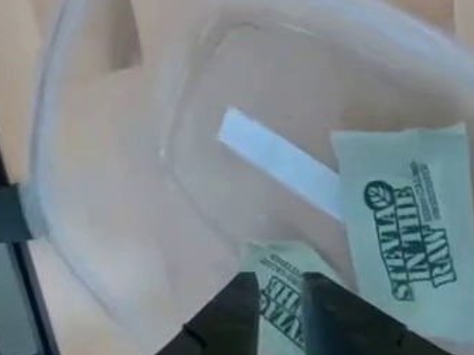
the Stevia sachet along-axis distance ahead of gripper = 3.1 centimeters.
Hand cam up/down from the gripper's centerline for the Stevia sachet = Down.
